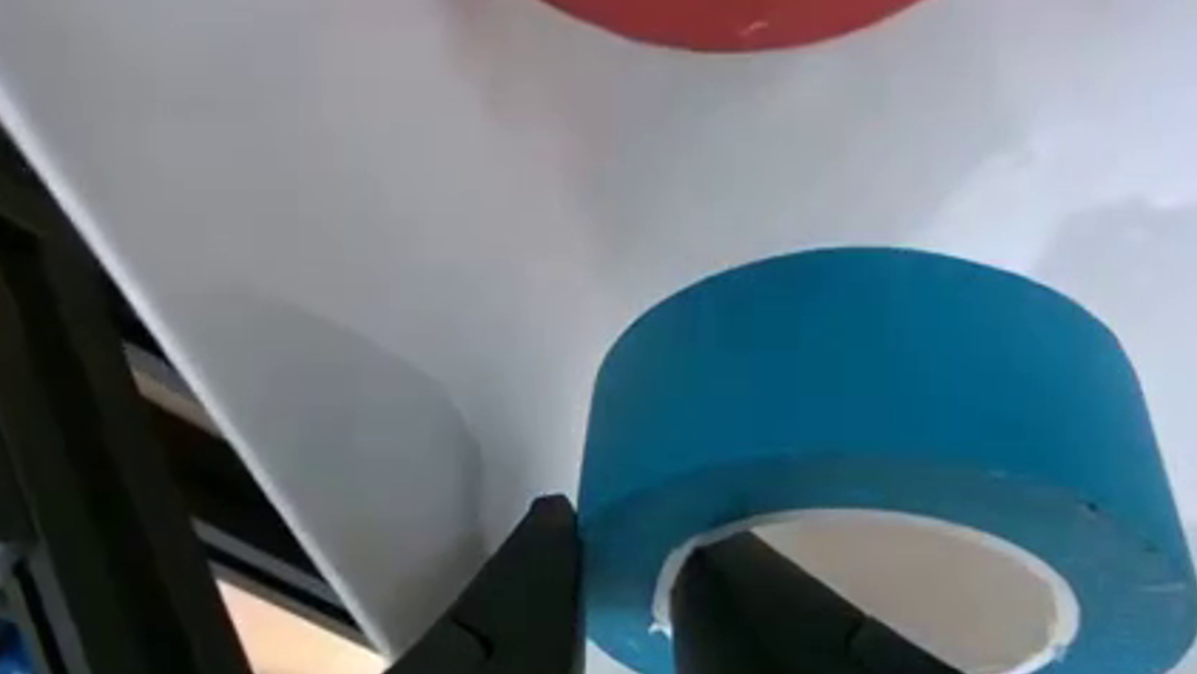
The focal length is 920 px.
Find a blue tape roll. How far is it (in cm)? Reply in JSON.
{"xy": [862, 376], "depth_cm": 8.4}
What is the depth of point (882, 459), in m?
0.081
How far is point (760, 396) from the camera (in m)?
0.086
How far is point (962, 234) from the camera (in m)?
0.155
